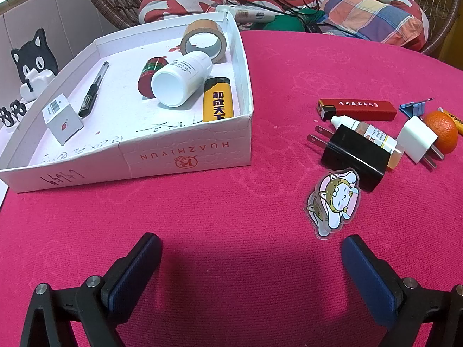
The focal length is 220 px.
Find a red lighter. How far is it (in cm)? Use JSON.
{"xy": [356, 109], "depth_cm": 16.3}
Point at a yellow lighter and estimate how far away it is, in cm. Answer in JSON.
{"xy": [216, 104], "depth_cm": 15.9}
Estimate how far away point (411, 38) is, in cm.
29.2
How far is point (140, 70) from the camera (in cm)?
22.7
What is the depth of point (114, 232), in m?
0.11
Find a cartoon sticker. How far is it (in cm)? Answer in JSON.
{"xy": [334, 201], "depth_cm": 11.2}
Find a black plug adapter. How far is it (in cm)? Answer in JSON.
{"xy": [355, 157], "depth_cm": 12.4}
